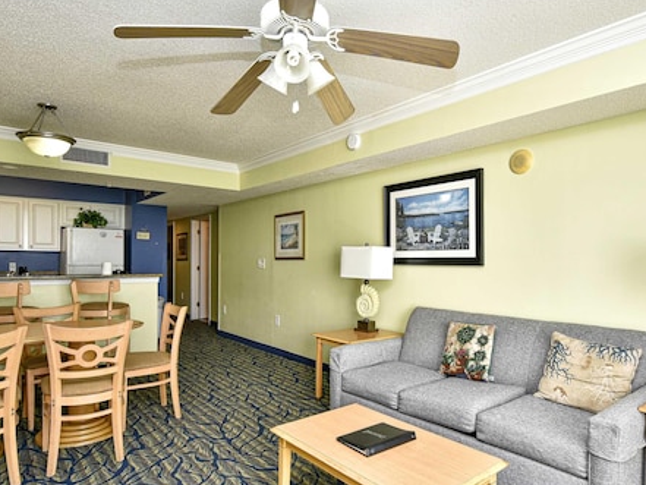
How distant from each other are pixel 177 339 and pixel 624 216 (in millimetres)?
3214

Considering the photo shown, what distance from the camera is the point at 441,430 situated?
2557 millimetres

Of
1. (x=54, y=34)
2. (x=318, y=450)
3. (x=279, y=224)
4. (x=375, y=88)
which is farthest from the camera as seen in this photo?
(x=279, y=224)

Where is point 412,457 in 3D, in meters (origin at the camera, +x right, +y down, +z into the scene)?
(0.38, 0.92, 1.86)

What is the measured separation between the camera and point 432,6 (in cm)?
213

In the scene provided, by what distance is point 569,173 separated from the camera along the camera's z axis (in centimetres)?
289

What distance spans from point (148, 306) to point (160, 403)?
138 centimetres

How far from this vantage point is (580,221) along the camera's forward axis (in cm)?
282

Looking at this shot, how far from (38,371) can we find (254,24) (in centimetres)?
284

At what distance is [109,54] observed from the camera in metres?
2.72

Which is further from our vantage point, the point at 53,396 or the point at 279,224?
the point at 279,224

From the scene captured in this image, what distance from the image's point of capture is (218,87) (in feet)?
10.4

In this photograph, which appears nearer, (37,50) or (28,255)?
(37,50)

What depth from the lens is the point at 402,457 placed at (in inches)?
73.4

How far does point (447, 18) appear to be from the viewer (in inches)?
87.7

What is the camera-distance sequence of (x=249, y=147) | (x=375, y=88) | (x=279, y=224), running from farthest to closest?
(x=279, y=224), (x=249, y=147), (x=375, y=88)

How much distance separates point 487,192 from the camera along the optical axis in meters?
3.37

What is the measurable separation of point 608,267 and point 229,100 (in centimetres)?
245

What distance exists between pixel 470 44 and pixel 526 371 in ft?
6.60

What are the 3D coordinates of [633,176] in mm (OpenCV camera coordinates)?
(1857, -393, 2595)

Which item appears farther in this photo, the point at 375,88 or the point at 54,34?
the point at 375,88

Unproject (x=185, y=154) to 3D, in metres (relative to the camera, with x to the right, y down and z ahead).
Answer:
(-1.54, -0.99, 5.18)

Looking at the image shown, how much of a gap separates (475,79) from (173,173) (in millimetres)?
3557
